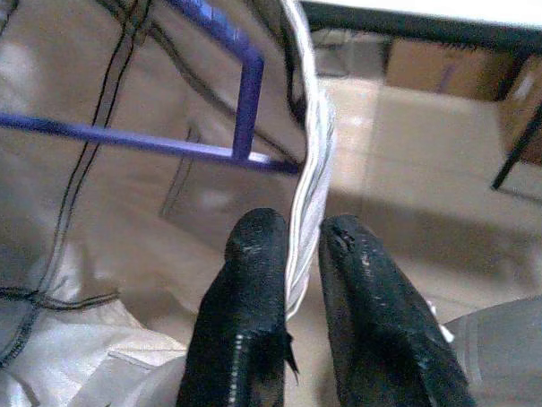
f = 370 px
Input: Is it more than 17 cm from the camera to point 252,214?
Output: no
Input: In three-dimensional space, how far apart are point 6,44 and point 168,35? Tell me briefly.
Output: They're about 7.0 cm apart.
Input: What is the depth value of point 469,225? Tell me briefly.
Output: Roughly 94.4 cm from the viewpoint.
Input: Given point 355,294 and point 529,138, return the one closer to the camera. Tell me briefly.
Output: The nearer one is point 355,294.
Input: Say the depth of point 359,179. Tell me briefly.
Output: Close to 103.4 cm.
